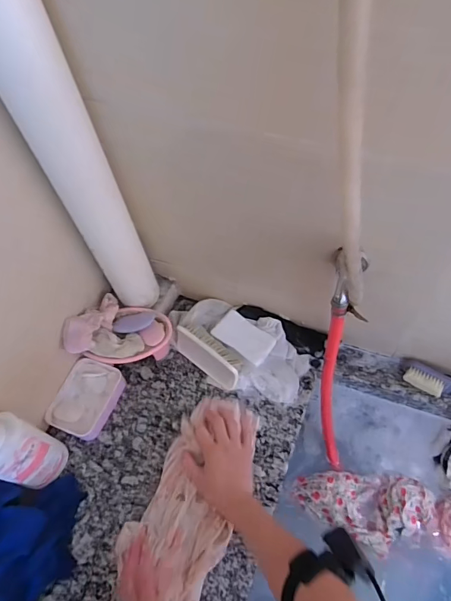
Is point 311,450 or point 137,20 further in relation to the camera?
point 311,450

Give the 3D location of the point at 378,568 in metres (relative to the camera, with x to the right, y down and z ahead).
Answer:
(0.255, 0.452, 0.639)

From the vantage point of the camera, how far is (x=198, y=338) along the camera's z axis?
703 millimetres

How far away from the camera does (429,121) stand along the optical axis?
15.88 inches

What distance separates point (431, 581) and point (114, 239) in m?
0.753

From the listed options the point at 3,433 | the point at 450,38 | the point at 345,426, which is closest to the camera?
the point at 450,38

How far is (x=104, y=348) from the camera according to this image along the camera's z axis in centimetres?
69.1

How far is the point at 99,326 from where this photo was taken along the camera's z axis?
0.696 m

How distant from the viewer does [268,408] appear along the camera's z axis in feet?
2.274

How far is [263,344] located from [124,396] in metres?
0.264

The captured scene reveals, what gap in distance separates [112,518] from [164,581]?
0.428 feet

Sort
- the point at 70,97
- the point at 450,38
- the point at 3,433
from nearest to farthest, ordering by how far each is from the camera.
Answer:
the point at 450,38 → the point at 70,97 → the point at 3,433

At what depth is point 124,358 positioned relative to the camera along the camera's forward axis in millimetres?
696

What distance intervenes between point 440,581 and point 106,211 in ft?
2.579

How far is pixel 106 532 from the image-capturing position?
0.605 m

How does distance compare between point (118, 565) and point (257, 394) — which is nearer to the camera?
point (118, 565)

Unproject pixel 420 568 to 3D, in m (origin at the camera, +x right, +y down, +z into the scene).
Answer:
(0.329, 0.456, 0.640)

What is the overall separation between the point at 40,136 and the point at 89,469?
0.487 metres

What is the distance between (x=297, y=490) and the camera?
718 millimetres

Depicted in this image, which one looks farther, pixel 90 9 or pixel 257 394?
pixel 257 394

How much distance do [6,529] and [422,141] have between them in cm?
68.6

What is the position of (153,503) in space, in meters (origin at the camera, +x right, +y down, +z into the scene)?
(-0.111, 0.316, 0.610)

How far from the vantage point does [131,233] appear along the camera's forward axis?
0.647 meters
